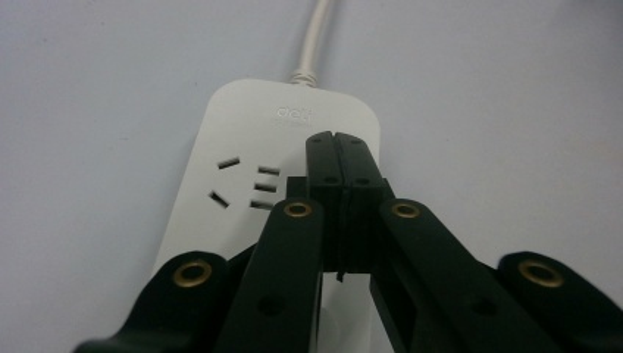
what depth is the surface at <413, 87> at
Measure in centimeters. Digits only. 17.8
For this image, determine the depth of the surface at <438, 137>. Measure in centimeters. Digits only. 16.5
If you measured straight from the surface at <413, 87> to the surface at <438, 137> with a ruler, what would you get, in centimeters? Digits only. 3.3
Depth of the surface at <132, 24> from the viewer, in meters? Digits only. 0.178
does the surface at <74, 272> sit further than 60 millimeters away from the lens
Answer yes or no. yes
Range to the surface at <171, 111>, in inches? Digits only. 6.1
